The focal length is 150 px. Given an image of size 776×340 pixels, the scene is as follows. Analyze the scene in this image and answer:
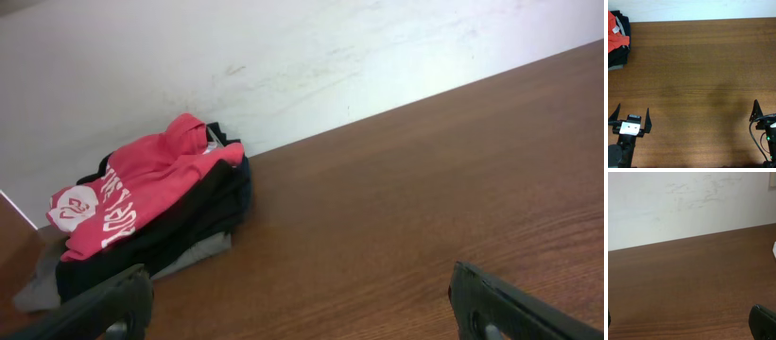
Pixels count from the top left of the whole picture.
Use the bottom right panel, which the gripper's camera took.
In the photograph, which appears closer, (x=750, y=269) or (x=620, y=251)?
(x=750, y=269)

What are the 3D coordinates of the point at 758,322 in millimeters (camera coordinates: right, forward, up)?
(38, 88, -37)

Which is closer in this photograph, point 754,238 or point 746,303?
point 746,303

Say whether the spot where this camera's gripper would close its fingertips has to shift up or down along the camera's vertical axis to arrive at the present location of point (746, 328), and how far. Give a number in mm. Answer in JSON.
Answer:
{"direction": "down", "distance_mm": 88}

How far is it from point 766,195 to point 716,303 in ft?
1.52

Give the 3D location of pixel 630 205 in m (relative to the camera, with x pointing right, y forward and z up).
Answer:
(-0.228, 0.542, 0.188)

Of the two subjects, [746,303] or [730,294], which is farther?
[730,294]

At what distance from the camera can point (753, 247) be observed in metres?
0.49

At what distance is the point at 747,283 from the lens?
35.4 cm

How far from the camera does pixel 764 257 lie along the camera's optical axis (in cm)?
43.1

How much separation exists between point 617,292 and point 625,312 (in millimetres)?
86

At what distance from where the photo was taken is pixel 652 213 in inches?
22.22

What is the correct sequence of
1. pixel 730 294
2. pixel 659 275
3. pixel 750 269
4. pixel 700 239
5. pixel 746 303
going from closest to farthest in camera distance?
pixel 746 303
pixel 730 294
pixel 750 269
pixel 659 275
pixel 700 239

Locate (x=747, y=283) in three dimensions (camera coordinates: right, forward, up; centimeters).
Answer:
(12.5, 35.4, -6.2)

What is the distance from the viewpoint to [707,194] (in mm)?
549

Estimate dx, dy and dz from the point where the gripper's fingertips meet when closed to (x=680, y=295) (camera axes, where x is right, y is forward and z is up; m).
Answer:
(-0.019, 0.250, -0.057)

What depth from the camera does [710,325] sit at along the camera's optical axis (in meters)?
0.27

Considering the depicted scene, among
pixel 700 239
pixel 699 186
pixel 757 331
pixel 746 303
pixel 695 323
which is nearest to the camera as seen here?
pixel 757 331

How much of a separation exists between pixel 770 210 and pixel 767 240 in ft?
0.53

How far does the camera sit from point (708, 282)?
0.37 m

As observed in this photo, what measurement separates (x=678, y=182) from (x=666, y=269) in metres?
0.31

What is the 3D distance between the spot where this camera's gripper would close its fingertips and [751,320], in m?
0.04

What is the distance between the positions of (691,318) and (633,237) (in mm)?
442

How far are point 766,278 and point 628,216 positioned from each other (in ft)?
1.65

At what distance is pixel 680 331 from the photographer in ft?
0.88

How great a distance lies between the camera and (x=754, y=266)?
0.41 metres

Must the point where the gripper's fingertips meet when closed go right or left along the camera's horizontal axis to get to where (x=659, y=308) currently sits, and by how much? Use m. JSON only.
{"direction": "left", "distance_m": 0.060}
